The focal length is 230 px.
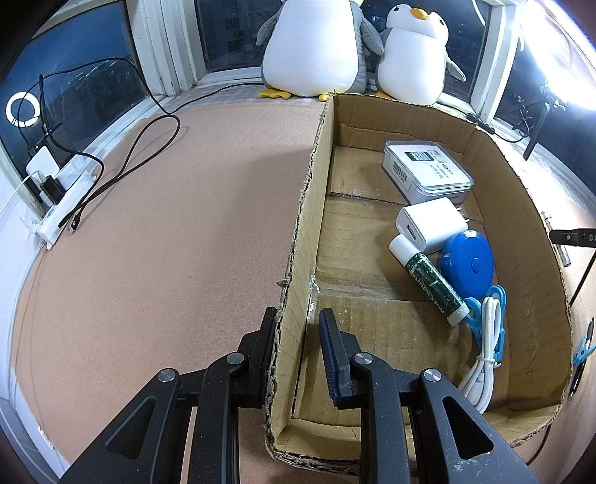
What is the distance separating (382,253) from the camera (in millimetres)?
154

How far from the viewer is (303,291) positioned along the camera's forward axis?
0.350ft

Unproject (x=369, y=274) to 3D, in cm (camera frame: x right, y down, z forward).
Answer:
(4.6, 1.4, 14.6)

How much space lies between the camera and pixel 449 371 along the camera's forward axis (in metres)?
0.106

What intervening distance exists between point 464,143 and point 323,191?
7.01 inches

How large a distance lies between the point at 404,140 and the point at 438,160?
5.0cm

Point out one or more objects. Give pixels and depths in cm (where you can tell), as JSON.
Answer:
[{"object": "clear-lidded case", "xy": [428, 171]}, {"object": "green-labelled tube", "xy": [432, 279], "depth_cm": 12.4}, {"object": "open tan mat", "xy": [168, 242], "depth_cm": 16.9}, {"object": "white power strip", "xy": [63, 201]}, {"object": "coiled white cable", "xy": [484, 354]}, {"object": "cardboard box", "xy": [302, 231], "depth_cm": 10.1}]

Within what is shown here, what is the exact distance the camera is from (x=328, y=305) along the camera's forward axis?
136 mm

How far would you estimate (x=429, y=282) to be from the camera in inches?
4.92

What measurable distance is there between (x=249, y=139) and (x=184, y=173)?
8.6cm

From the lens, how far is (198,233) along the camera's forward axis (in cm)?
17.2

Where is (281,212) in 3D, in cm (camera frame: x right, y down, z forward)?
(-1.4, -3.3, 18.0)

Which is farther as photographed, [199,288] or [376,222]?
[376,222]

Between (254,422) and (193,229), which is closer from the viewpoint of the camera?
(254,422)

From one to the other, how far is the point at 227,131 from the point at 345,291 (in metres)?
0.249

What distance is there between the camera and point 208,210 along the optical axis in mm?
185

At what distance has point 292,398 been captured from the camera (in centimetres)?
10.3

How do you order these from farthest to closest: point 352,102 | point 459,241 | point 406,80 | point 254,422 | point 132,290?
1. point 406,80
2. point 352,102
3. point 132,290
4. point 459,241
5. point 254,422
